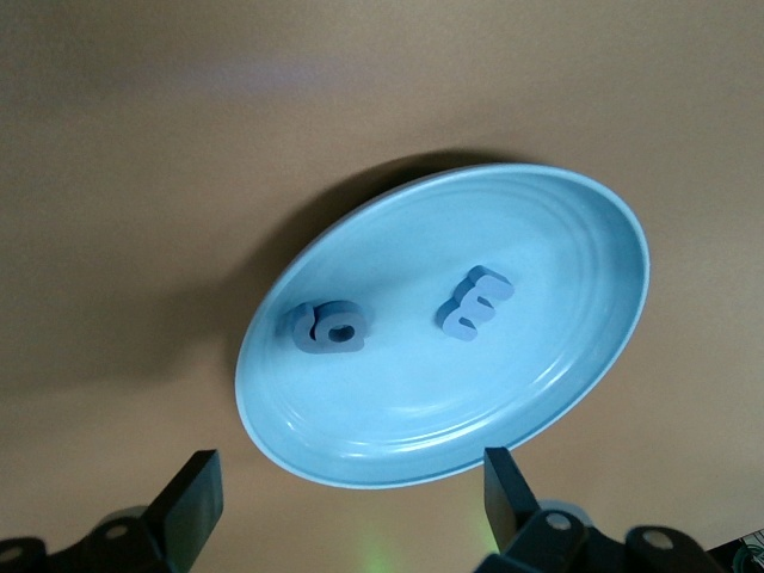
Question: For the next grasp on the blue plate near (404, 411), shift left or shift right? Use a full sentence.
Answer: To line up with the blue plate near (404, 411), the gripper must shift right.

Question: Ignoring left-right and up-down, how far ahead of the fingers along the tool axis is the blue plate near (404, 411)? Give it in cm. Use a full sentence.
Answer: The forward offset of the blue plate near (404, 411) from the gripper's fingertips along the approach axis is 8.8 cm.

